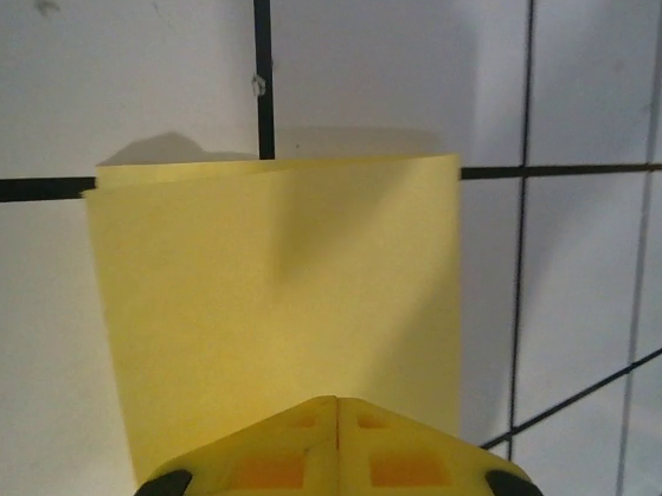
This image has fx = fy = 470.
Camera distance of point (412, 147)?
Answer:
About 0.13 m.
How much depth separates point (282, 365) from point (444, 268)?
Answer:
About 0.03 m.
How far is it from point (282, 365) over to point (565, 207)?
Answer:
About 0.13 m.
I want to know how far point (425, 224) is from the camera.
Answer:
About 0.14 m.
Give me the depth of point (150, 55).
Answer:
About 0.09 m.
